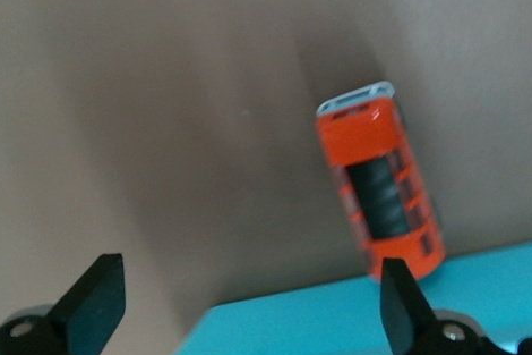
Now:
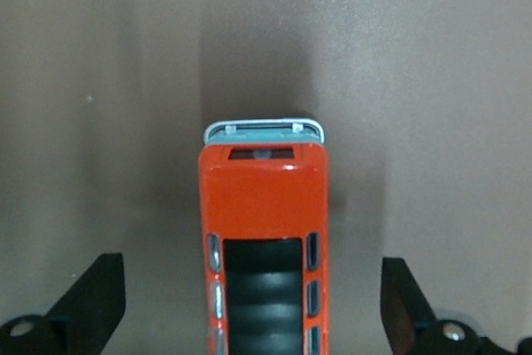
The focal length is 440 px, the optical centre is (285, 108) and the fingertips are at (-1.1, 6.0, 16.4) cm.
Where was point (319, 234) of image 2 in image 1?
[399, 148]
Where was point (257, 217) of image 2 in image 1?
[358, 149]
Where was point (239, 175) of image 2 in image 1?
[340, 128]
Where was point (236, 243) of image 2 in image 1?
[351, 167]
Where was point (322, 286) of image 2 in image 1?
[413, 179]
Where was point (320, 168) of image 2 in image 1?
[390, 108]
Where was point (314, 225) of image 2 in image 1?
[394, 144]
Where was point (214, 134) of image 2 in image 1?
[323, 110]
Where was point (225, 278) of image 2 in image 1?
[353, 188]
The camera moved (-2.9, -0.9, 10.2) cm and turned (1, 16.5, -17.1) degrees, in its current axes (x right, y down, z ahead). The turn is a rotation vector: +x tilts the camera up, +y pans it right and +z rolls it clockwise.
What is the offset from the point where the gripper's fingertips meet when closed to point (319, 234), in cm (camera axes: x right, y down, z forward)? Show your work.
Same point in image 1: (399, 148)
Lens distortion: small
With the camera's turn undone = (399, 148) rotated by (-1, -16.5, 17.1) degrees = (254, 167)
Shift in y = 167 - 234 = -67 px
Pixels from centre = 167 - 108 = 59 px
Depth = (focal length * move down - pixels from centre * move ahead) / shift = (440 * (-0.9) - 59 * 10.2) / (-67) = (-396 - 601.8) / (-67) = -997.8 / (-67) = 14.9 cm
Right of the camera = (x - centre x) * depth / focal length = (319 - 285) * 14.9 / 440 = 1.2 cm
Down from the camera = (y - centre y) * depth / focal length = (234 - 108) * 14.9 / 440 = 4.3 cm
Offset = (right, down, depth) - fingertips = (1.2, 4.3, 14.9) - (-1.1, 6.0, 16.4) = (2.3, -1.7, -1.5) cm
Between the fingers? no
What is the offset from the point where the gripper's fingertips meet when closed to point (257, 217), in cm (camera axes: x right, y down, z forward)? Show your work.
Same point in image 1: (358, 149)
Lens distortion: small
With the camera's turn undone = (358, 149) rotated by (-1, -16.5, 17.1) degrees = (216, 157)
Shift in y = 157 - 217 = -60 px
Pixels from centre = 157 - 108 = 49 px
Depth = (focal length * move down - pixels from centre * move ahead) / shift = (440 * (-0.9) - 49 * 10.2) / (-60) = (-396 - 499.8) / (-60) = -895.8 / (-60) = 14.9 cm
Right of the camera = (x - centre x) * depth / focal length = (257 - 285) * 14.9 / 440 = -0.9 cm
Down from the camera = (y - centre y) * depth / focal length = (217 - 108) * 14.9 / 440 = 3.7 cm
Offset = (right, down, depth) - fingertips = (-0.9, 3.7, 14.9) - (-1.1, 6.0, 16.4) = (0.2, -2.3, -1.5) cm
Between the fingers? no
